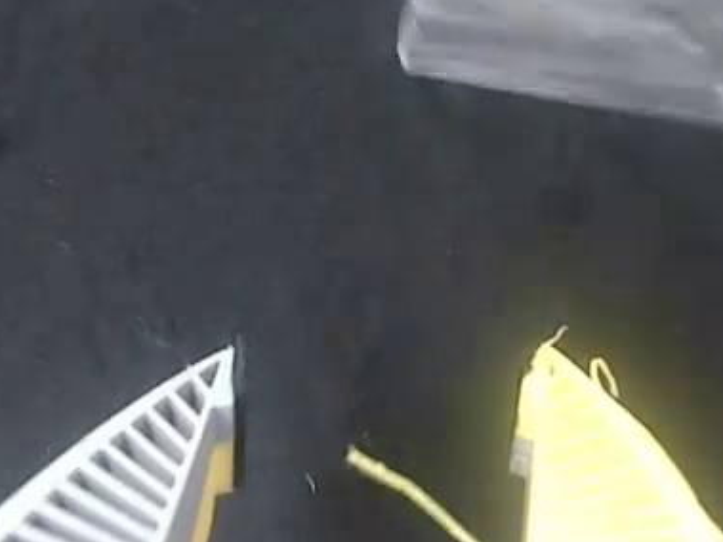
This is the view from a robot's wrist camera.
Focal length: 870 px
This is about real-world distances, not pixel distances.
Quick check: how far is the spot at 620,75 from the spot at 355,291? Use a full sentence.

The actual distance between the spot at 620,75 and the spot at 355,291 is close to 8.8 centimetres.

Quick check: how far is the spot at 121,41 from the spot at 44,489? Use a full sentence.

The actual distance between the spot at 121,41 and the spot at 44,489 is close to 15.2 centimetres.

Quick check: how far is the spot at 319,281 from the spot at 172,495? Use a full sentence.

The actual distance between the spot at 319,281 and the spot at 172,495 is close to 9.5 centimetres.

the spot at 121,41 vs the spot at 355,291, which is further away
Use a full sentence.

In this photo, of the spot at 121,41 and the spot at 355,291, the more distant one is the spot at 121,41.

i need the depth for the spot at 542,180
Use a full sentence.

The distance between the lens and the spot at 542,180 is 20.3 centimetres.

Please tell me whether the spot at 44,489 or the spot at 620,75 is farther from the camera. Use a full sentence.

Checking the spot at 44,489 against the spot at 620,75, the farther from the camera turns out to be the spot at 620,75.

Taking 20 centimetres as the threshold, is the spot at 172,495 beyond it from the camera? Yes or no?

no

